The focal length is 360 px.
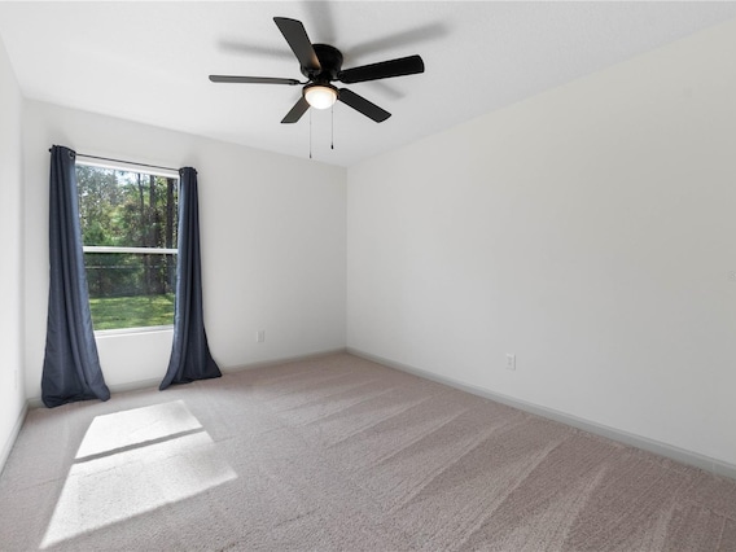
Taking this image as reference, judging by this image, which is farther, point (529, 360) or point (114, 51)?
point (529, 360)

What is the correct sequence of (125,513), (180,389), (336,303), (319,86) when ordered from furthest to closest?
(336,303) → (180,389) → (319,86) → (125,513)

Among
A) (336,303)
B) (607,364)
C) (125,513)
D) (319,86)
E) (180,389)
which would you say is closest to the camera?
(125,513)

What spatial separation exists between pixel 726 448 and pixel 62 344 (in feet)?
15.2

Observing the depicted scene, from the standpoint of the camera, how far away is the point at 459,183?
11.3 ft

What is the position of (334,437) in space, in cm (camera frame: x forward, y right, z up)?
(249, -23, -112)

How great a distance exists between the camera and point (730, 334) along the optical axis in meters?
2.07

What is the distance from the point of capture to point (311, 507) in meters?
1.77

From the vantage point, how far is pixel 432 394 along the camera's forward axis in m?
3.30

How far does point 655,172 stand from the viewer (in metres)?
2.30

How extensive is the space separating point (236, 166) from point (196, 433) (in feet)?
8.87

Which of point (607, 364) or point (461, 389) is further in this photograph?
point (461, 389)

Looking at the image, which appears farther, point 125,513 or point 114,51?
point 114,51

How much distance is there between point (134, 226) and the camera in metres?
3.40

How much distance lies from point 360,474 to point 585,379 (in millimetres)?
1757

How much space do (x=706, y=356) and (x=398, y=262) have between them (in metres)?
2.63

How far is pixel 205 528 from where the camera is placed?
1608 mm

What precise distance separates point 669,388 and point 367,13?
2838 mm

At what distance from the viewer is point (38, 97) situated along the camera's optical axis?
283 cm

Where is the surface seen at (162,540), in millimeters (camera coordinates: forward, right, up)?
(1525, -883, -1138)

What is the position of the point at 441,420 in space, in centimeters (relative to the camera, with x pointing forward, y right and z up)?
(277, 56, -111)

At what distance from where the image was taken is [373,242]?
175 inches

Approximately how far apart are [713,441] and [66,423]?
14.0 ft
